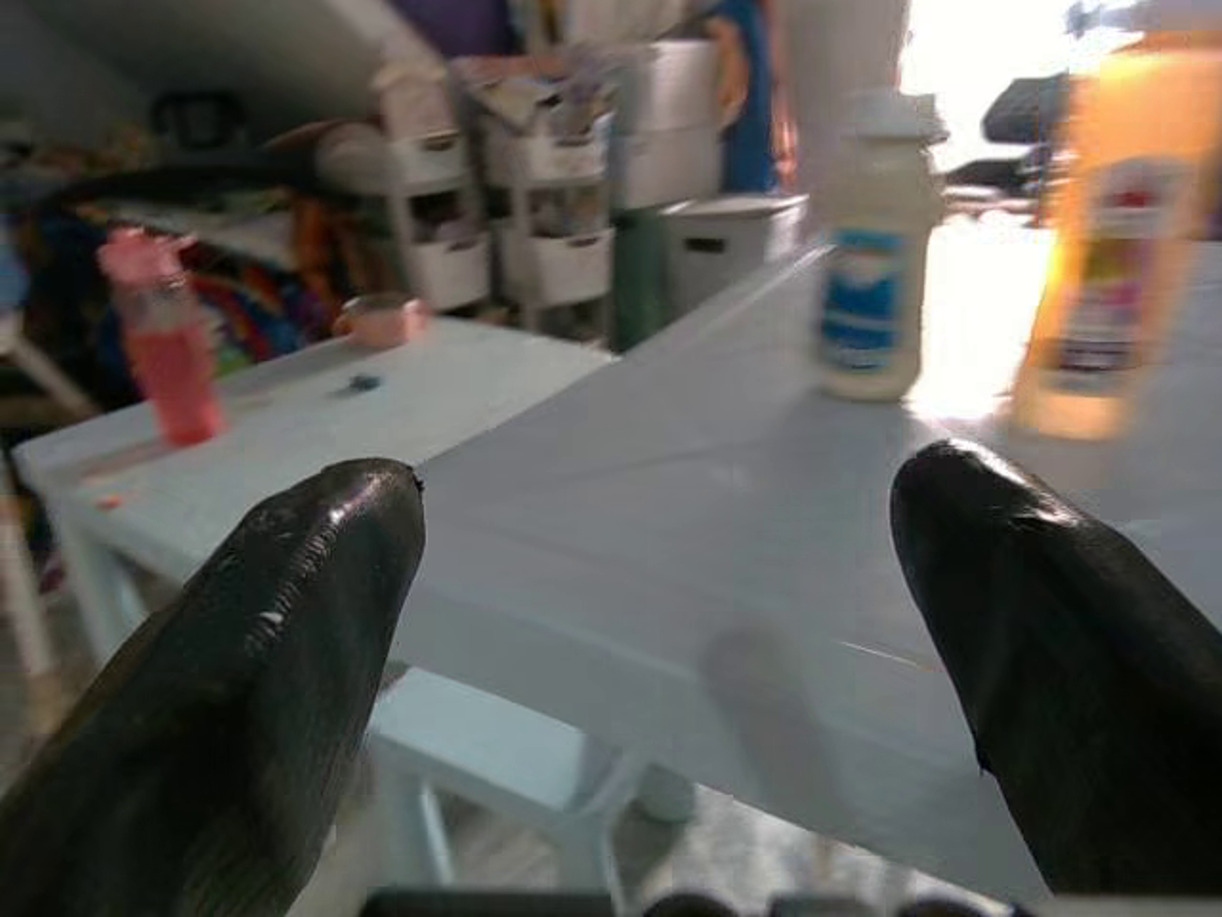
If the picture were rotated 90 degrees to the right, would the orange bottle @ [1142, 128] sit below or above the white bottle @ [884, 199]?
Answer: below
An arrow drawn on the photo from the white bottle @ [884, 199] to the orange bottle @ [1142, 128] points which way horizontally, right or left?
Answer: right
